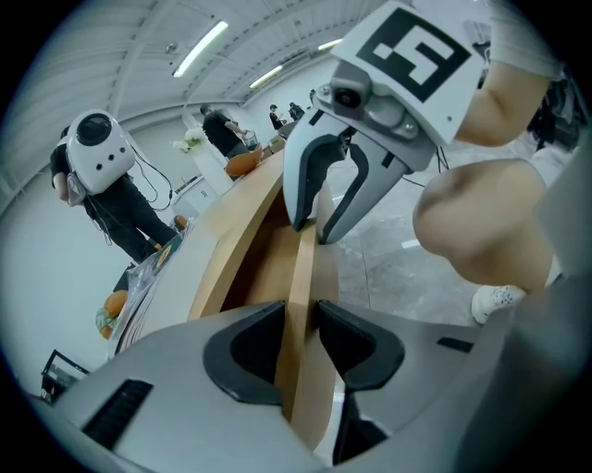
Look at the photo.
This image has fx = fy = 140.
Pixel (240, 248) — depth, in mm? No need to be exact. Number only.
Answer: 137
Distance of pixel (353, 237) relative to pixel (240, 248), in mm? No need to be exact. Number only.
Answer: 594
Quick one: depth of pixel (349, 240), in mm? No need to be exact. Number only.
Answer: 639
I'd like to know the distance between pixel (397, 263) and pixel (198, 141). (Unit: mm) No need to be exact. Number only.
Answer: 865
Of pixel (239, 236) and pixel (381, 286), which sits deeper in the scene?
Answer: pixel (381, 286)
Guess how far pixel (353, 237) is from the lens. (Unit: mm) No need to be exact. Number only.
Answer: 637
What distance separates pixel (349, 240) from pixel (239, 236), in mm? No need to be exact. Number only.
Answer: 580
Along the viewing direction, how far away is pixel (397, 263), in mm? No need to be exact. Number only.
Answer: 449
